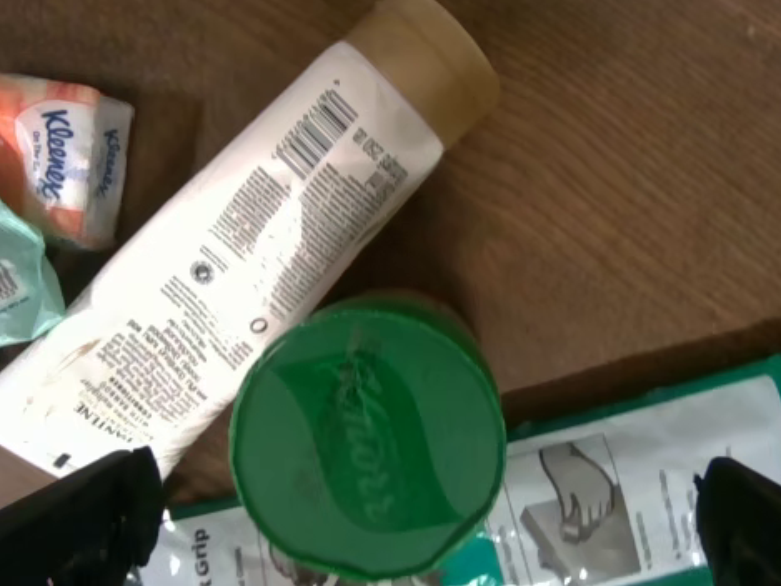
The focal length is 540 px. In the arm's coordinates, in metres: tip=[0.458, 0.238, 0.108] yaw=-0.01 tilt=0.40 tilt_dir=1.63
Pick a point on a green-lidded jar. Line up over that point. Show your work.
Green-lidded jar: at (370, 423)
Spot straight below the gripper: (418, 433)
Gap right in the picture ≈ -0.011 m
Gap up in the picture ≈ 0.002 m
Picture right, in the arm's axes = (cos(yaw), sin(yaw)) = (cos(-0.01), sin(-0.01)) = (1.000, -0.010)
Picture up, in the arm's axes = (-sin(yaw), cos(yaw)) = (0.010, 1.000)
Move = gap right × picture right + gap up × picture up = -0.011 × (1.000, -0.010) + 0.002 × (0.010, 1.000) = (-0.011, 0.002) m
Goal = tip + move = (0.458, 0.238) + (-0.011, 0.002) = (0.447, 0.240) m
Length of the move = √((-0.011)² + 0.002²) = 0.011 m
Lined up before the move (within 0.02 m)? 0.011 < 0.02, so yes
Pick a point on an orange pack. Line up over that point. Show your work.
Orange pack: at (37, 129)
Spot straight below the gripper: (418, 433)
Gap right in the picture ≈ -0.132 m
Gap up in the picture ≈ 0.085 m
Picture right, in the arm's axes = (cos(yaw), sin(yaw)) = (cos(-0.01), sin(-0.01)) = (1.000, -0.010)
Picture up, in the arm's axes = (-sin(yaw), cos(yaw)) = (0.010, 1.000)
Move = gap right × picture right + gap up × picture up = -0.132 × (1.000, -0.010) + 0.085 × (0.010, 1.000) = (-0.131, 0.086) m
Goal = tip + move = (0.458, 0.238) + (-0.131, 0.086) = (0.327, 0.324) m
Length of the move = √((-0.131)² + 0.086²) = 0.157 m
Lined up before the move (within 0.02 m)? 0.157 ≥ 0.02, so no
